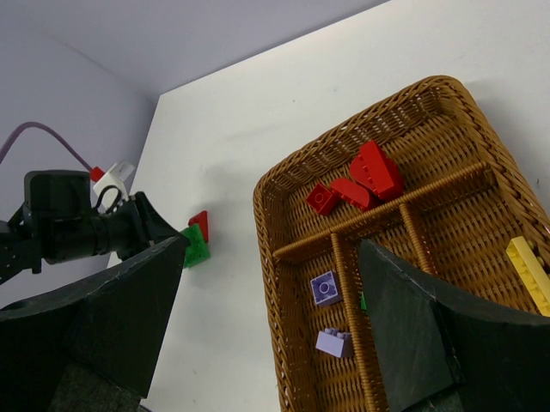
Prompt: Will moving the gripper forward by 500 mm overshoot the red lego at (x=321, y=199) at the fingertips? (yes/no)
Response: yes

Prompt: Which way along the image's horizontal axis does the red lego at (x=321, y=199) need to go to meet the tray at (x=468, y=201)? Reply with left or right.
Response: right

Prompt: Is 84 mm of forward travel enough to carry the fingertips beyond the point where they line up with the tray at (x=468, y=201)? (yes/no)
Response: no

